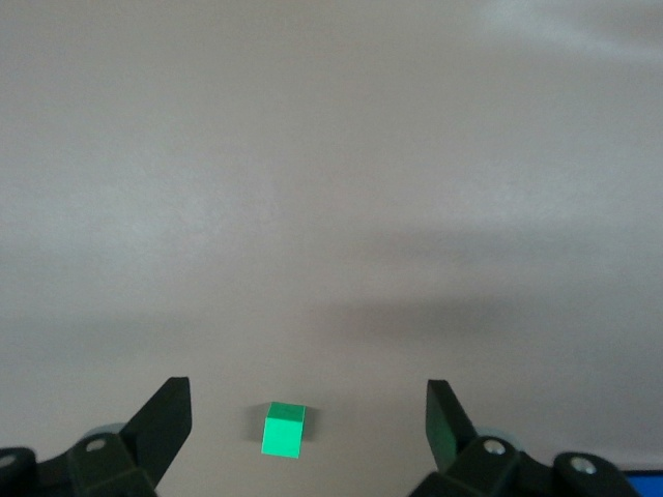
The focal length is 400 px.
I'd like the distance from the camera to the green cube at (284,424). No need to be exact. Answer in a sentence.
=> From the lens, the green cube at (284,424) is about 14 in away.
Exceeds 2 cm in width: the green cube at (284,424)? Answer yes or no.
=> yes
